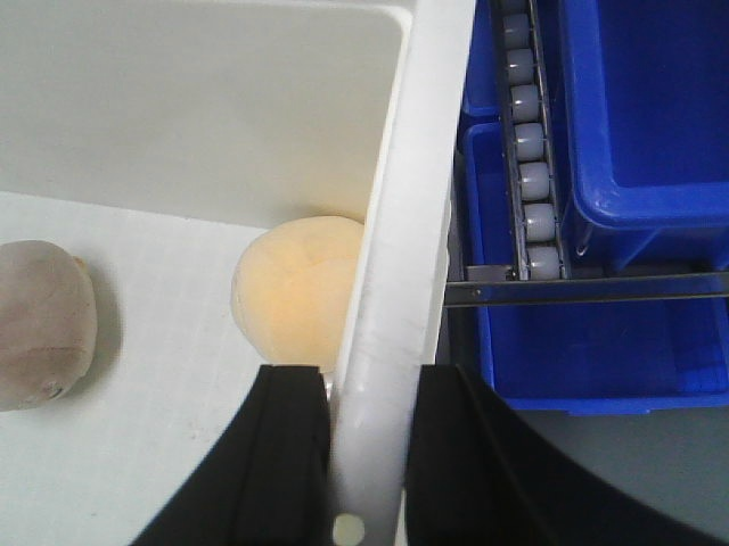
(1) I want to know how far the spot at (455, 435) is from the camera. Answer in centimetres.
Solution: around 9.2 cm
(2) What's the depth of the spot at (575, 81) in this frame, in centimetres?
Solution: around 31.1 cm
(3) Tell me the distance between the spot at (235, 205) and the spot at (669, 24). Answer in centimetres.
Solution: around 38.9 cm
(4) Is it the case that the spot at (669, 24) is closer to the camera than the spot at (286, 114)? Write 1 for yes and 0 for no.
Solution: 0
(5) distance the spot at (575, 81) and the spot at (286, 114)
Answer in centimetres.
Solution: around 18.6 cm
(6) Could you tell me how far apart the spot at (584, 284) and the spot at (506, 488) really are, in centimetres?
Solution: around 38.9 cm
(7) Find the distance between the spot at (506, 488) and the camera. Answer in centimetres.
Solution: around 7.4 cm
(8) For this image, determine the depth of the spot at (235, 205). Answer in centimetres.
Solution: around 30.7 cm
